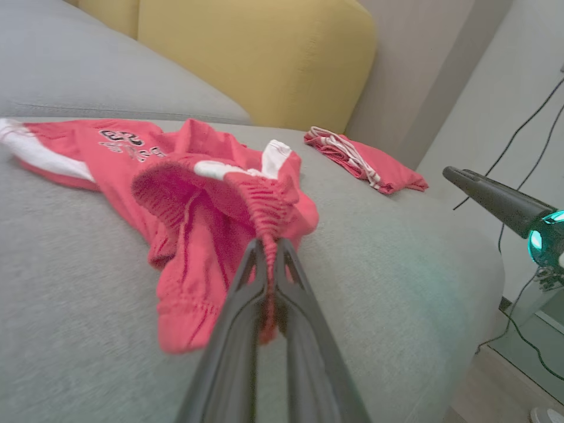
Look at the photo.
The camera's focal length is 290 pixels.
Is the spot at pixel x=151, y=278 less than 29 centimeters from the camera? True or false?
true
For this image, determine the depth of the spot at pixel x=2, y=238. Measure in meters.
I'd estimate 0.158 meters.
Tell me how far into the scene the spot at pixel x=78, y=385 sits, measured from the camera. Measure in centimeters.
The spot at pixel x=78, y=385 sits about 11.9 centimeters away.
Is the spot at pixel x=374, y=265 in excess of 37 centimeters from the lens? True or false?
false
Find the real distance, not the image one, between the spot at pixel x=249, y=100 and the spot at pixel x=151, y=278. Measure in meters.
About 0.765 meters apart.
